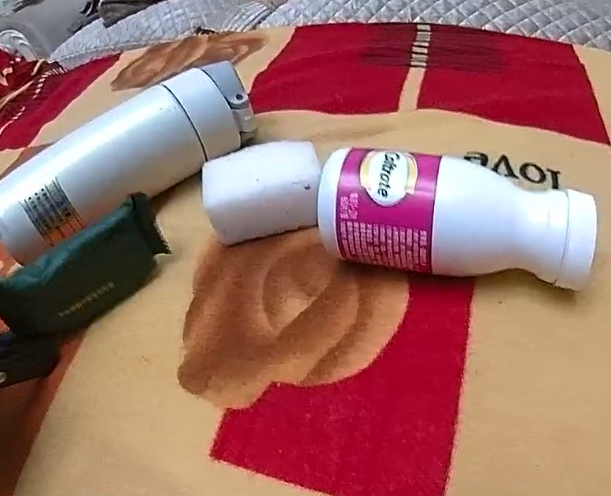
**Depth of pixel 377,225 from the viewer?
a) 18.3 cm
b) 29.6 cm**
a

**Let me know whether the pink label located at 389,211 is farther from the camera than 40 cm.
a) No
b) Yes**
a

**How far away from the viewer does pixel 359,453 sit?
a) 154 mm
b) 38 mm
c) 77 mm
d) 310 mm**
a

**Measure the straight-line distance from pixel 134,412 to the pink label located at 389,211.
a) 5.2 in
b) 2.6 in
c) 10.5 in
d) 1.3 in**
a

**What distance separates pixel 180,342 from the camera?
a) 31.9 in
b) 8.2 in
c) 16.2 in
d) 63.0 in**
b

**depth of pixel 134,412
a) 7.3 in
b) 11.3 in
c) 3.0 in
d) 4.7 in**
a

